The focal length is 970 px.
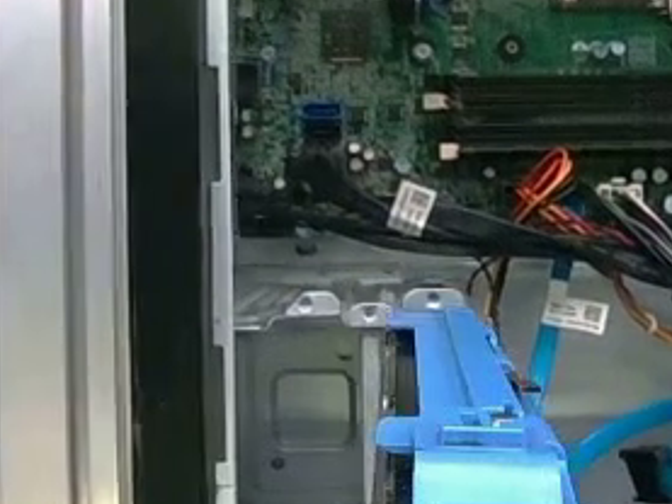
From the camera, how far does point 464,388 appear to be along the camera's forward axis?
0.16 metres

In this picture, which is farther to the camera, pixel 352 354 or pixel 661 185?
pixel 352 354

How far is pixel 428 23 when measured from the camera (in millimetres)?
409

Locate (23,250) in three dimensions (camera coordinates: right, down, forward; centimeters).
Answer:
(-13.9, -0.1, 44.1)

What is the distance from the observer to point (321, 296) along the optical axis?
278 mm

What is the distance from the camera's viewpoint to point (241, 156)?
16.23 inches

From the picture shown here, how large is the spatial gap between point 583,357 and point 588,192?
0.09m

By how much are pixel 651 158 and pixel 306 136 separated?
147mm

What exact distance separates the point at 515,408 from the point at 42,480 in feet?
1.14

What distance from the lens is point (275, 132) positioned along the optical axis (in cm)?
41.1

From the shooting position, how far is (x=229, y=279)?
26.8cm

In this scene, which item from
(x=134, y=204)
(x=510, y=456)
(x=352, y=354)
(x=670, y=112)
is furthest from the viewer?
(x=352, y=354)

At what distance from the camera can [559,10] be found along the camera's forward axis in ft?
1.33

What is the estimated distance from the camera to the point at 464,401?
0.15m

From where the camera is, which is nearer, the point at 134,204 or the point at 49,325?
the point at 134,204

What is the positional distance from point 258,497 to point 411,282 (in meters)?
0.12

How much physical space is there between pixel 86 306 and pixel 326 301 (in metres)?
0.20

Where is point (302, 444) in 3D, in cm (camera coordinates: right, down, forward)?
(-1.4, 8.4, 43.2)

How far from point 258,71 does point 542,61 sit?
122mm

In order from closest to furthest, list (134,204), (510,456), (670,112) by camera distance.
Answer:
(510,456) < (134,204) < (670,112)

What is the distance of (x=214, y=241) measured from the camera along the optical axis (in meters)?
0.27

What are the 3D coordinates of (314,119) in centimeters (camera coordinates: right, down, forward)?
(-0.9, -5.6, 40.5)

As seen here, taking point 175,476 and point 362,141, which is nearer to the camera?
point 175,476
